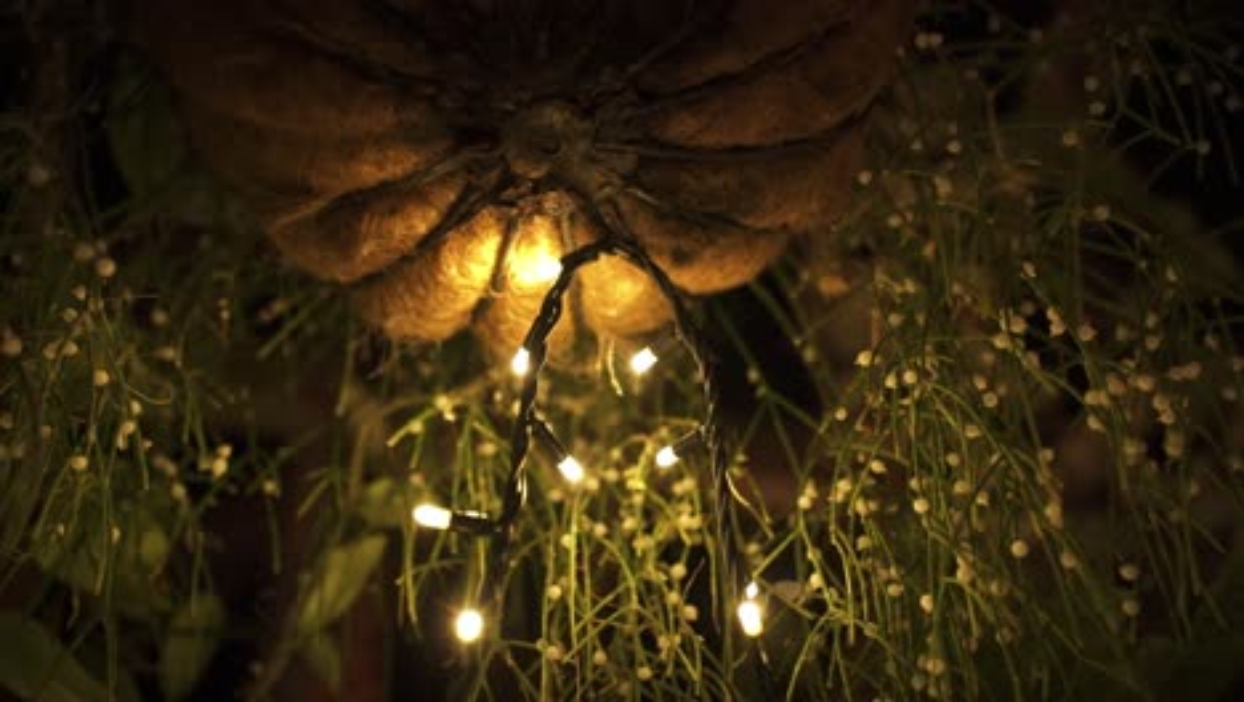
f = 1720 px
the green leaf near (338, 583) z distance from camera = 107.2 centimeters
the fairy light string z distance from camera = 86.9 centimeters
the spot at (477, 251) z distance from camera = 94.7 centimeters
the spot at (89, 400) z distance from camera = 101.5 centimeters
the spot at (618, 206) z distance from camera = 93.7 centimeters
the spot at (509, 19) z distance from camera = 89.4 centimeters
